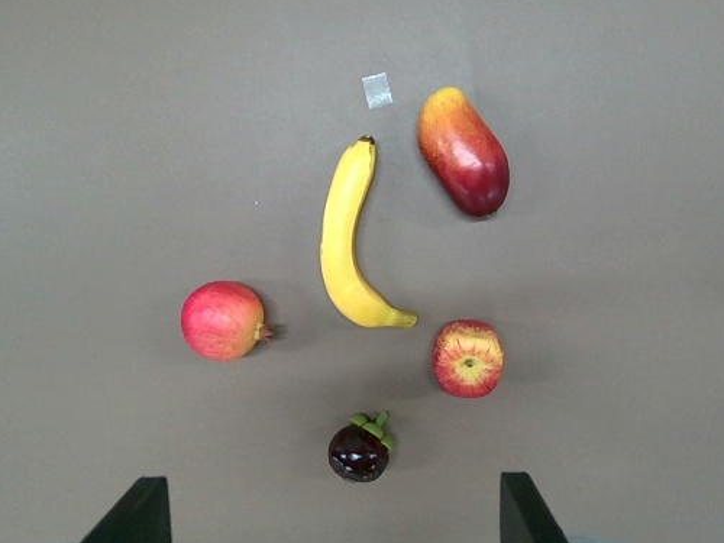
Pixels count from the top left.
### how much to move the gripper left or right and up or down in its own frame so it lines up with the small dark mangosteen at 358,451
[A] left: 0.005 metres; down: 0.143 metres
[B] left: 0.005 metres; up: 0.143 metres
[A]

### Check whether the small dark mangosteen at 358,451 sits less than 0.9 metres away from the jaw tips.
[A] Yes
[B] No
[A]

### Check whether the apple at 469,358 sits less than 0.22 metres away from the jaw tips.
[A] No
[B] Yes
[A]

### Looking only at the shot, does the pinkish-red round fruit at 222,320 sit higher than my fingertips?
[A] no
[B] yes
[B]

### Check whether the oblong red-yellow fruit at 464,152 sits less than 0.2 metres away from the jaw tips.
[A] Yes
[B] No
[B]

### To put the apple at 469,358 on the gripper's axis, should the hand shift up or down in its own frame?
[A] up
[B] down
[B]

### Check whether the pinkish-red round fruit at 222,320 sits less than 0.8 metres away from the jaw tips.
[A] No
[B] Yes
[B]

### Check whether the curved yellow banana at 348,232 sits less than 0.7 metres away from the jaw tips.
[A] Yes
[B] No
[A]

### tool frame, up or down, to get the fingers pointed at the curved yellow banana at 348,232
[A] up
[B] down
[A]

